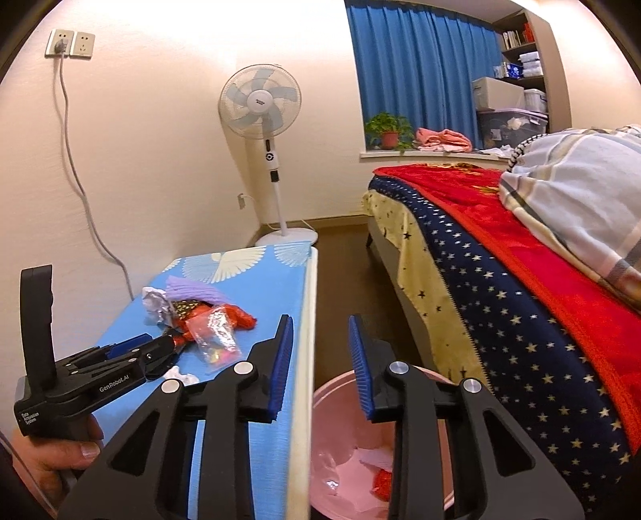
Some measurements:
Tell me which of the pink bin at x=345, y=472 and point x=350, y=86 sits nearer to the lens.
Closer: the pink bin at x=345, y=472

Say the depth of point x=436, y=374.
Roughly 30.4 centimetres from the viewpoint.

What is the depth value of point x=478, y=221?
Somewhere near 34.8 centimetres.

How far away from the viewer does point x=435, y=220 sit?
Estimated at 43.8 centimetres.

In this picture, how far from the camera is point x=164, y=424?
Point x=164, y=424 sits about 4.6 centimetres away.

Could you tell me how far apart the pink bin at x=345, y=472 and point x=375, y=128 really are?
That's roughly 186.6 centimetres.

